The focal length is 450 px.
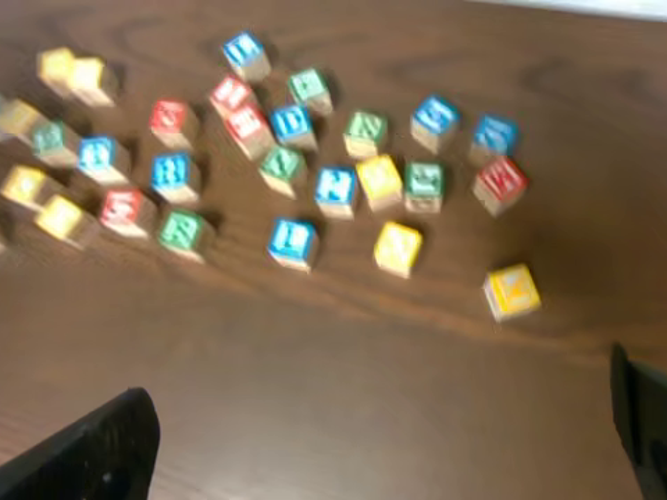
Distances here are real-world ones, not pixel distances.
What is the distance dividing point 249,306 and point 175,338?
0.221ft

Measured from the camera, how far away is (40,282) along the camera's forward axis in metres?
0.429

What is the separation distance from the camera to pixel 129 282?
416 mm

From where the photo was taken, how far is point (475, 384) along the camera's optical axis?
34.5cm

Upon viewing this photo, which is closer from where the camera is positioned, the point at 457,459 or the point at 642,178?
the point at 457,459

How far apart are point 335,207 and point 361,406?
163 millimetres

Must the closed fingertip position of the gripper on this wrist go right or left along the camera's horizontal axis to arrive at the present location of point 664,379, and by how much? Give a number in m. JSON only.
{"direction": "right", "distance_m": 0.052}

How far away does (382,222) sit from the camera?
0.398m

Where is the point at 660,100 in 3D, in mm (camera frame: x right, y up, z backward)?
(307, 140, -395)

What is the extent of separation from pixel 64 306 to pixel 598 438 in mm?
455

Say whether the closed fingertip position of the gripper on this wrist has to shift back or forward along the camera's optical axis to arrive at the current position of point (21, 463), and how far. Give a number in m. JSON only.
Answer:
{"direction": "back", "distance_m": 0.024}

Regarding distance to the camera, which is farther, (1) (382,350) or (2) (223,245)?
(2) (223,245)

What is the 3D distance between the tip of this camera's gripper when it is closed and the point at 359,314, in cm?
28.2

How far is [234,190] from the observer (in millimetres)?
429

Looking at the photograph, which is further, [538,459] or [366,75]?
[366,75]

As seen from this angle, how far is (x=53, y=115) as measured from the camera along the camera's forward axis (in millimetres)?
488

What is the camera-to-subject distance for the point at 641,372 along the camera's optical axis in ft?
0.266

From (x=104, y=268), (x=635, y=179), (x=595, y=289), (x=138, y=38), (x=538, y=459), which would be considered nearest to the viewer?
(x=538, y=459)

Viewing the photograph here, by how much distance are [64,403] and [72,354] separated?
0.130 ft

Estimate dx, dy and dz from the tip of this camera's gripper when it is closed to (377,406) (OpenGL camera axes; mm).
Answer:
(27, -88, -256)

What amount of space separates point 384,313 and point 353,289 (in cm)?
3.3

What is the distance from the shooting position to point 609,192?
1.232 feet

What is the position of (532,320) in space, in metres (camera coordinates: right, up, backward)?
(0.162, -0.057, -0.353)

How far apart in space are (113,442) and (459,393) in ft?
0.998

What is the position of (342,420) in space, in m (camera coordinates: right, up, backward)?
(0.008, -0.133, -0.352)

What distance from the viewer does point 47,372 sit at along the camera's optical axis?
40.1cm

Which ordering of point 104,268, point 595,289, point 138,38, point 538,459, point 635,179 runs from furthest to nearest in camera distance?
point 138,38, point 104,268, point 635,179, point 595,289, point 538,459
